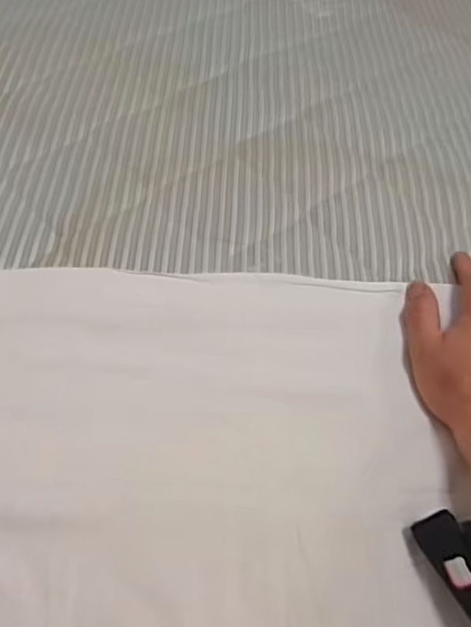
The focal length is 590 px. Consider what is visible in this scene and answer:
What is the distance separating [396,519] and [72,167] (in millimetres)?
424

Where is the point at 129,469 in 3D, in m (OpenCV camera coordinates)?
(-0.077, 0.107, 0.439)

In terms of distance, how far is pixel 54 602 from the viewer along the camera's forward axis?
0.40m

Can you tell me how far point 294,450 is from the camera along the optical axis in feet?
1.54

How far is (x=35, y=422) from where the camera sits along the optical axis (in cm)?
44.4

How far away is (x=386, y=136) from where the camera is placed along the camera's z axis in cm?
65.7

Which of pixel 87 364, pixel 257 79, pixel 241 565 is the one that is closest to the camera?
pixel 241 565

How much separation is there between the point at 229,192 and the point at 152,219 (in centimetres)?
8.5

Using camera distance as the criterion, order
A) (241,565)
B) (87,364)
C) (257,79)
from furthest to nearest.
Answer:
(257,79) > (87,364) > (241,565)

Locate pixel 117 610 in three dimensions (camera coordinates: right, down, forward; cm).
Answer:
(-7.6, 18.4, 40.1)

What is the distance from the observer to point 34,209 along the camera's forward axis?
1.813 feet

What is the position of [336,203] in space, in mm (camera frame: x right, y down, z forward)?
(100, -114, 597)

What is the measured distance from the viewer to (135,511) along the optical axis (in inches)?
16.84

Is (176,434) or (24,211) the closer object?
(176,434)

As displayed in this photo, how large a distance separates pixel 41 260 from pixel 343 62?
0.46m

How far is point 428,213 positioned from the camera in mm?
610

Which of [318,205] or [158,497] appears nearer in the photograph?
[158,497]

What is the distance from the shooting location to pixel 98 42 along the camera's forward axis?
691 mm

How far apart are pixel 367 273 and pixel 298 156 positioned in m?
0.15

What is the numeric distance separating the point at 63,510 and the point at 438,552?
10.04 inches

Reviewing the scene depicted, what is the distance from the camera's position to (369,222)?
593 mm

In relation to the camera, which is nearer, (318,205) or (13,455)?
(13,455)

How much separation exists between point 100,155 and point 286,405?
1.039 ft
